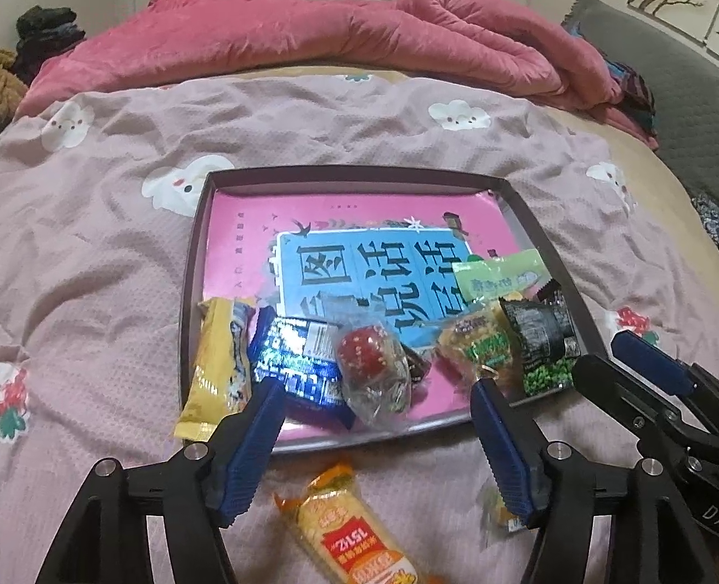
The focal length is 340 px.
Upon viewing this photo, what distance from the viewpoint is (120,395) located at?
0.167 metres

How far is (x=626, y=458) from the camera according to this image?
0.185 m

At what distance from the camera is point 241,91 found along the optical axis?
0.366 meters

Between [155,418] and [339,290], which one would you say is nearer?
[155,418]

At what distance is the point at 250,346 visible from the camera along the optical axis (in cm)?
19.3

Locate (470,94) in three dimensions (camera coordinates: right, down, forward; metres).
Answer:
(0.170, -0.313, 0.448)

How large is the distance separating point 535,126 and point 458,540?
59.4cm

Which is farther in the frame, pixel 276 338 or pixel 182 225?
pixel 182 225

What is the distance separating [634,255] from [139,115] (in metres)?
0.652

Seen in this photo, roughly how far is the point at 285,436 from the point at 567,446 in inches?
6.05

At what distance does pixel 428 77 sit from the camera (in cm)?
61.8

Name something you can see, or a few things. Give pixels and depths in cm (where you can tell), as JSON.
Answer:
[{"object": "shallow dark-rimmed tray", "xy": [193, 271], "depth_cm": 21.2}, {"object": "clear-wrapped red round sweet", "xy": [369, 359]}, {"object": "pink bed sheet", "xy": [85, 258]}, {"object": "orange-yellow cracker pack", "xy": [356, 540], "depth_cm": 13.6}]

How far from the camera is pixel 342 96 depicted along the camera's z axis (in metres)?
0.406

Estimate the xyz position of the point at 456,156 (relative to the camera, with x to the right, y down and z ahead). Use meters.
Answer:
(0.110, -0.158, 0.358)

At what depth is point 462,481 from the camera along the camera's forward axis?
0.178 meters

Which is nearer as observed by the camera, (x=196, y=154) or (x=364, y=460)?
(x=364, y=460)

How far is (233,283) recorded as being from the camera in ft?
0.766

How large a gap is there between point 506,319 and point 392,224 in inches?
5.22
